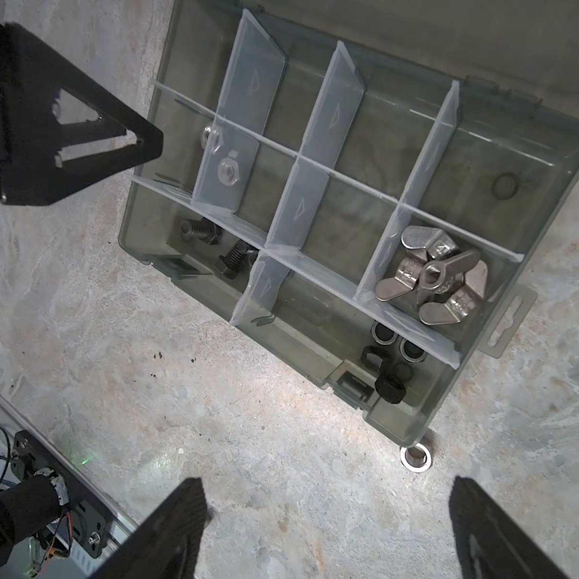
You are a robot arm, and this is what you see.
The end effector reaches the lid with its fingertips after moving 14.9 centimeters to the right, 13.1 centimeters up and 18.0 centimeters forward.
